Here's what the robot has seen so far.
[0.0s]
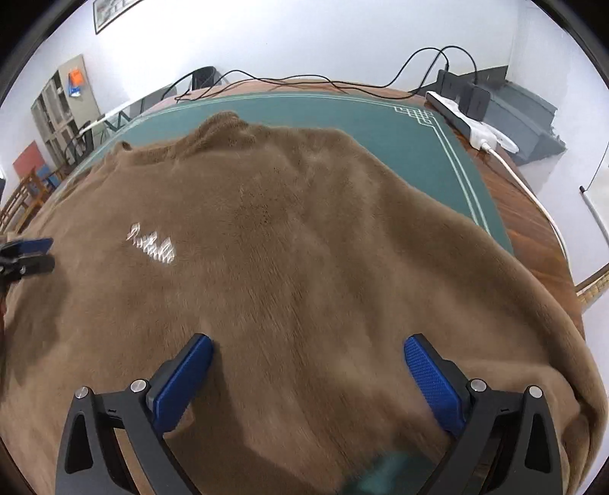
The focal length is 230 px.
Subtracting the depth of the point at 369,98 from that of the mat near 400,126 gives -65 mm.
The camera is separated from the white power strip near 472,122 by 276 mm.
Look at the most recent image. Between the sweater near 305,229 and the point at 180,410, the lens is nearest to the point at 180,410.
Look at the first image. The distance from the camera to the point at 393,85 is 1287 mm.
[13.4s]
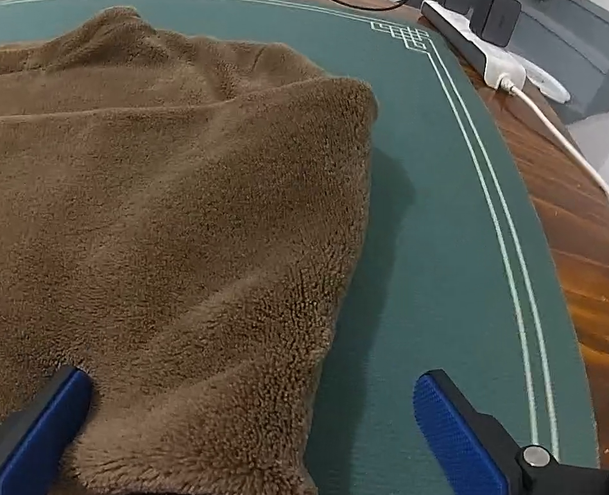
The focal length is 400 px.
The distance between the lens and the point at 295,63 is 209 mm.
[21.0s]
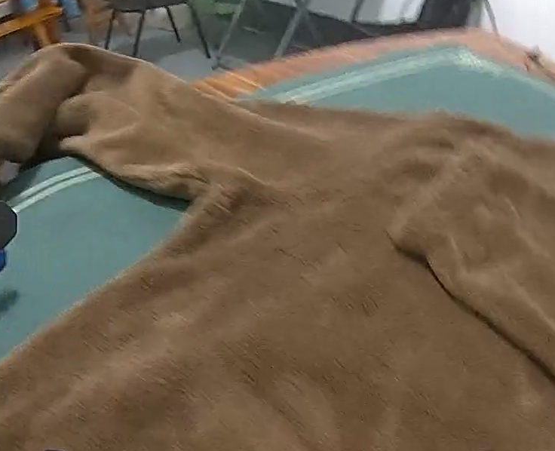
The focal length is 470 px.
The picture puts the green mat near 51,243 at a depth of 256 mm.
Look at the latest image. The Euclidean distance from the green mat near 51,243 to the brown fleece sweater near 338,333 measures 175 mm.
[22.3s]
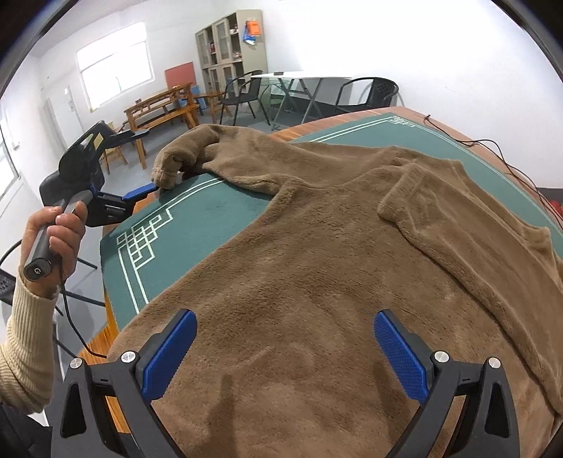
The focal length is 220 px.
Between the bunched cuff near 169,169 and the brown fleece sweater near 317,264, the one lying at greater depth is the bunched cuff.
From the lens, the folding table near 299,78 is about 1495 mm away.
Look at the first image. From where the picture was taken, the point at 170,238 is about 139 mm away.
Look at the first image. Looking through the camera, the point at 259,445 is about 78 mm away.
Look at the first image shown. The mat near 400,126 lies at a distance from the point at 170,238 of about 323 mm.
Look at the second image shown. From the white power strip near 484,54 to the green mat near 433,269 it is 321 mm.
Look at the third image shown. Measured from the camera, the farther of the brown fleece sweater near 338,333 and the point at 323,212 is the point at 323,212.
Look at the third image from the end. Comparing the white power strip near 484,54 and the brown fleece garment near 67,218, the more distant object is the white power strip.
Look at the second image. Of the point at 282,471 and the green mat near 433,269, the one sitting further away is the green mat near 433,269.
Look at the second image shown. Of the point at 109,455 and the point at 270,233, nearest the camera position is the point at 109,455.
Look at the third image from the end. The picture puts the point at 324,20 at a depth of 394 mm.
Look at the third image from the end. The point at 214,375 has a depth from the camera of 101 mm.
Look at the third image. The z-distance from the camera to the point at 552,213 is 284 mm.
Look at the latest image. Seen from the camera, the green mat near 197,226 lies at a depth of 227 mm.
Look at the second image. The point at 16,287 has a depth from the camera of 109 mm.
